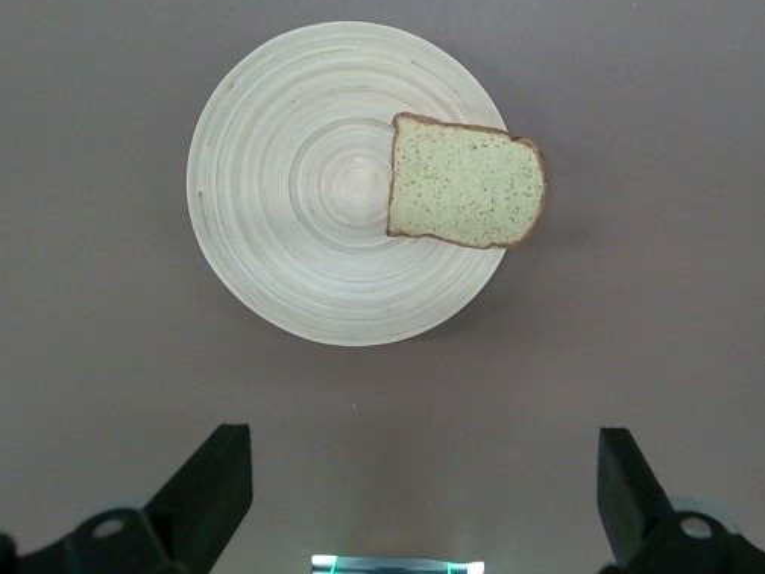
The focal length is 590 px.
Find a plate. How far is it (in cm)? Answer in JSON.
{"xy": [264, 210], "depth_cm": 55.4}
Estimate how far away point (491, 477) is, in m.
0.65
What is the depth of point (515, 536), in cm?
66.5
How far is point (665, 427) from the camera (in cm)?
64.5
